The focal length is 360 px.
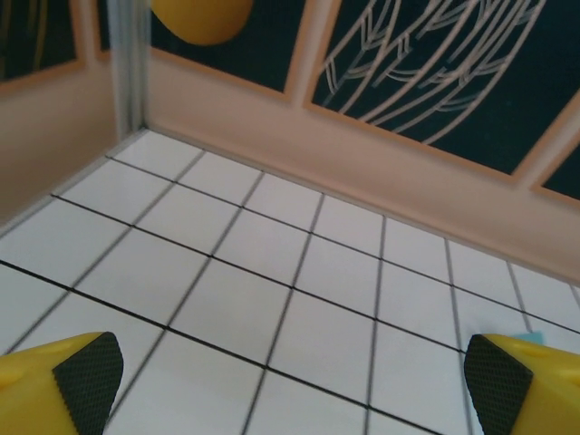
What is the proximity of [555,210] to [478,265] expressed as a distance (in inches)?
5.40

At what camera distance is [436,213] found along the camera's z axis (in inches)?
22.42

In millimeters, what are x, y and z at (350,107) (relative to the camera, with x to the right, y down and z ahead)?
(88, -160, 510)

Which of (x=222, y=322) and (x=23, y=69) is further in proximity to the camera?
(x=23, y=69)

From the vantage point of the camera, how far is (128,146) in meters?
0.527

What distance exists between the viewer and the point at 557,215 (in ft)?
1.711

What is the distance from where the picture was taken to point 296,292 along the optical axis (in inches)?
15.91

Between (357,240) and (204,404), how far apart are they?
288 mm

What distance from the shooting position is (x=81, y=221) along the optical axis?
40.3cm

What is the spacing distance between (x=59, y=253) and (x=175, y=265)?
0.116 meters

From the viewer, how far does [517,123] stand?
0.466 m

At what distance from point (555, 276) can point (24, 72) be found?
0.756m

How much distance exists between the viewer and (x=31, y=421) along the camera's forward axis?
0.063 metres

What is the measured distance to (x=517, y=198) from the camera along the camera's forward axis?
523 millimetres

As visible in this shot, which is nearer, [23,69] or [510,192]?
[23,69]

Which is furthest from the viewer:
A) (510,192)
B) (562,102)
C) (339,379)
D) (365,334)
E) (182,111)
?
(182,111)

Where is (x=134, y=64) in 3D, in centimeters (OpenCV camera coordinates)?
(-22.6, -22.8, 52.4)

